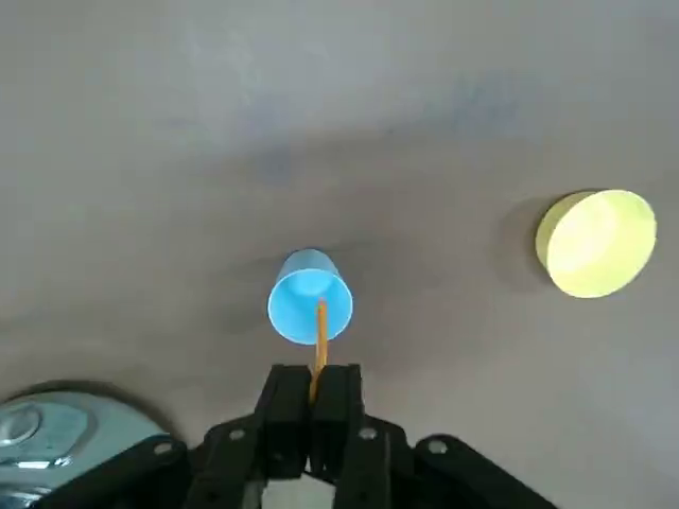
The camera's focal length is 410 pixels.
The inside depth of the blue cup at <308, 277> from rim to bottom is 75 mm.
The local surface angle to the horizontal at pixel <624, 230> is 65°.
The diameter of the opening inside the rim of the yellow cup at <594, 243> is 111 mm.
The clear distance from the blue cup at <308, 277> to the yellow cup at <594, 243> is 205 mm.
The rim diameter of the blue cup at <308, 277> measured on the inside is 70 mm.
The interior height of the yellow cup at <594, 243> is 42 mm.
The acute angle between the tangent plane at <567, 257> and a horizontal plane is 13°.
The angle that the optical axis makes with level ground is 69°.
